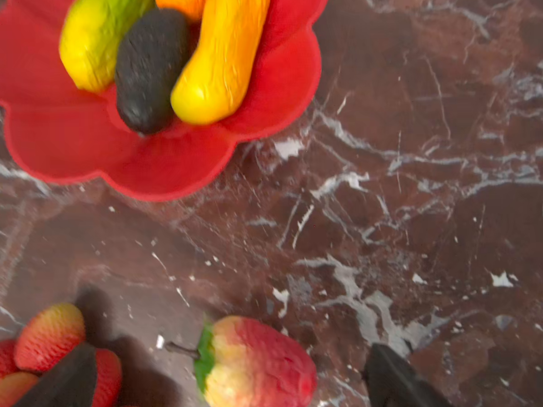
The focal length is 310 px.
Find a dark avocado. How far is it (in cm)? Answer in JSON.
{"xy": [152, 49], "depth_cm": 21.3}
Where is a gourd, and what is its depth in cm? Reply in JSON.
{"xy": [210, 88], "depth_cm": 20.9}
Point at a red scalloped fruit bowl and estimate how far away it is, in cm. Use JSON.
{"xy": [71, 141], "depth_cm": 22.4}
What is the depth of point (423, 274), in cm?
20.2
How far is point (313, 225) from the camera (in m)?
0.217
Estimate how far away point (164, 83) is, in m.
0.216
